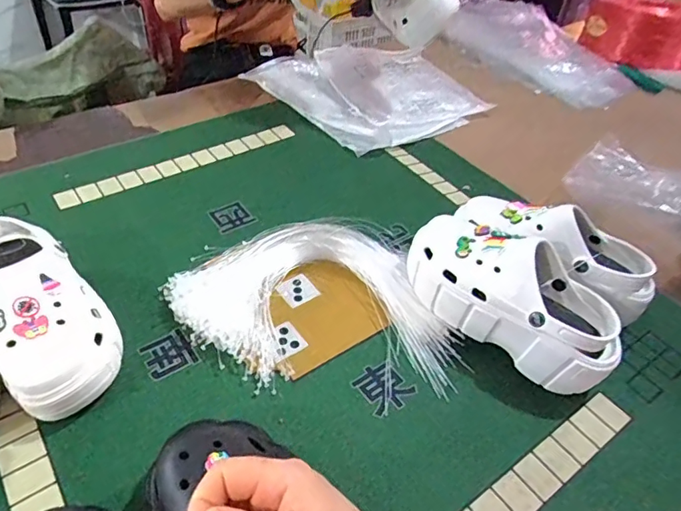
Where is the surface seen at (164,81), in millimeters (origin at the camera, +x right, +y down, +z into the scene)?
(-447, -443, 1294)

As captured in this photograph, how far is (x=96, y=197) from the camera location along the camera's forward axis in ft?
2.49

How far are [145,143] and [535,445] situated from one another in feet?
2.40

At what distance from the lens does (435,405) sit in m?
0.55

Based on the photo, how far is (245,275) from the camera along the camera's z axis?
0.62 meters

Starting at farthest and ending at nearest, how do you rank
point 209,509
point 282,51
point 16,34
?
point 16,34 → point 282,51 → point 209,509

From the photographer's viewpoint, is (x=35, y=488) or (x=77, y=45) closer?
(x=35, y=488)

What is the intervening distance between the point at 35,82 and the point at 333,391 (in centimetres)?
102.7

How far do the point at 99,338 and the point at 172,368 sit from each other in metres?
0.09

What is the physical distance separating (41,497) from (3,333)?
0.503ft

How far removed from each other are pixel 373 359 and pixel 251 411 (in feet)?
0.49

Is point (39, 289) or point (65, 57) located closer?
point (39, 289)

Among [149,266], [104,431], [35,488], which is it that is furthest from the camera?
[149,266]

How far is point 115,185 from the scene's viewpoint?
0.78m

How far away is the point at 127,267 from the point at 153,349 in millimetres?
134

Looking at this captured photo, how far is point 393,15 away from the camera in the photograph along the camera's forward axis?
0.90m

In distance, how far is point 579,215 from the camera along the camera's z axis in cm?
64.6

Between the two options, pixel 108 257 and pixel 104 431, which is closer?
pixel 104 431

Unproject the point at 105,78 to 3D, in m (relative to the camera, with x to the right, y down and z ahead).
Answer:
(-0.578, -0.436, 1.256)

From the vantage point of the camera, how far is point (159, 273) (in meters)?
0.65

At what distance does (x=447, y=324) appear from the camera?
59.2 centimetres

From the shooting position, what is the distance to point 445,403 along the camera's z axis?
1.812 feet

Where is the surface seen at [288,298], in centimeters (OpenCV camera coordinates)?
(-6.5, 5.4, 64.2)
